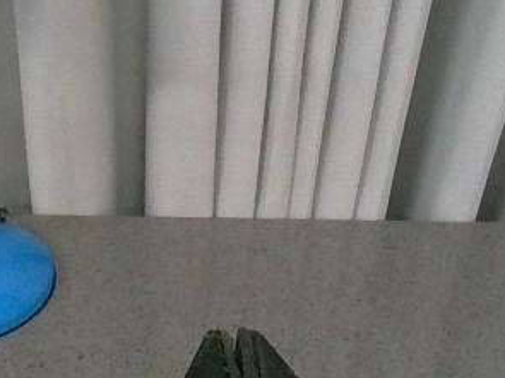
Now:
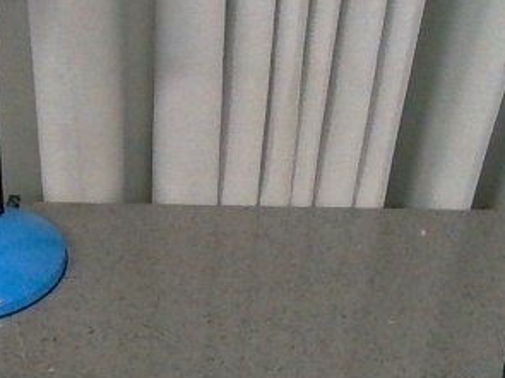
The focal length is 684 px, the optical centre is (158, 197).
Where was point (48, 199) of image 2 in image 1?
[37, 211]
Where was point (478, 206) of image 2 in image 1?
[483, 218]
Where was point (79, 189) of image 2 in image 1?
[69, 201]
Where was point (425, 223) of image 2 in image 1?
[429, 236]
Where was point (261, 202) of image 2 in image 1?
[258, 215]
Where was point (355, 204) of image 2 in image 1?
[356, 216]
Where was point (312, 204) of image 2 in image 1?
[311, 216]
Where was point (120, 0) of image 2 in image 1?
[110, 5]
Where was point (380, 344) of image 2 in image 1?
[384, 369]
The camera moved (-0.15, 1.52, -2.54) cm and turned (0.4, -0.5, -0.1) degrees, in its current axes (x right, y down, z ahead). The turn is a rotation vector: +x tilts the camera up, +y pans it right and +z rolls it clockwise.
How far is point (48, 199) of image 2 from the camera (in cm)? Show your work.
Match in image 1: (37, 211)
Lens distortion: small
Corrected for the turn = (37, 211) rotated by (-0.4, 0.5, 0.1) degrees = (43, 216)
Disparity in y = 216 - 199 = 17 px
Pixels from centre = 216 - 197 = 19 px
Depth = (focal length * move down - pixels from centre * move ahead) / disparity = (684 * 1.52 - 19 * (-2.54)) / 17 = (1039.68 - (-48.26)) / 17 = 1087.94 / 17 = 64.0 cm
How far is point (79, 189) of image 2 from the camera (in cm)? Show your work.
Match in image 1: (69, 201)
Lens distortion: small
Corrected for the turn = (69, 201) rotated by (-0.4, 0.5, 0.1) degrees = (75, 206)
Disparity in y = 206 - 189 = 17 px
Pixels from centre = 206 - 197 = 9 px
Depth = (focal length * move down - pixels from centre * move ahead) / disparity = (684 * 1.52 - 9 * (-2.54)) / 17 = (1039.68 - (-22.86)) / 17 = 1062.54 / 17 = 62.5 cm
